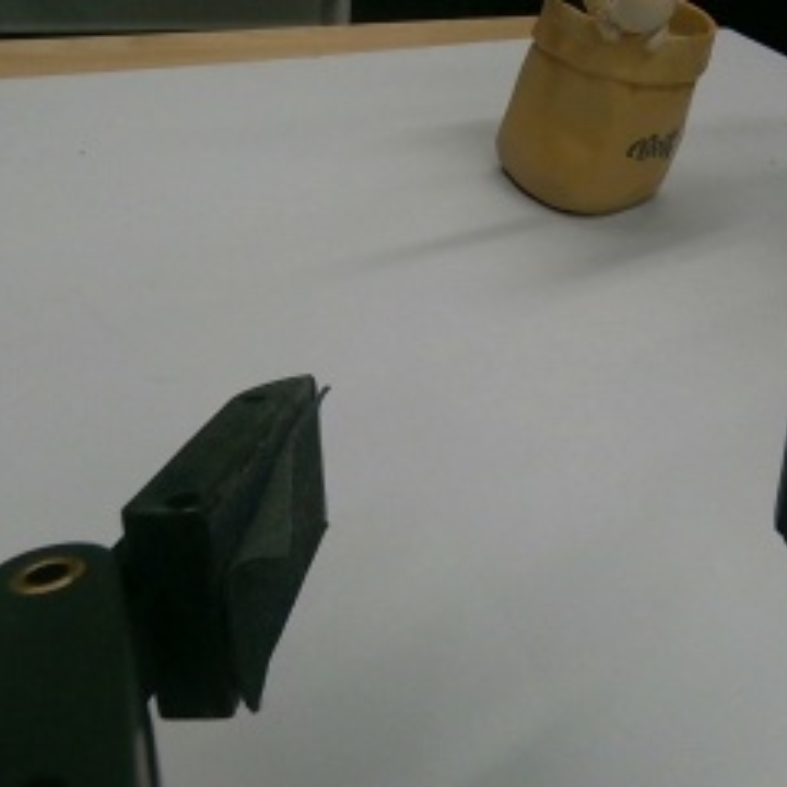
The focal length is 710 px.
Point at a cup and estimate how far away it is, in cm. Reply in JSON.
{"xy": [601, 113], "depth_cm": 28.8}
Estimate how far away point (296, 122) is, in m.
0.338
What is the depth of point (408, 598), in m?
0.170
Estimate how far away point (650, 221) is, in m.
0.331
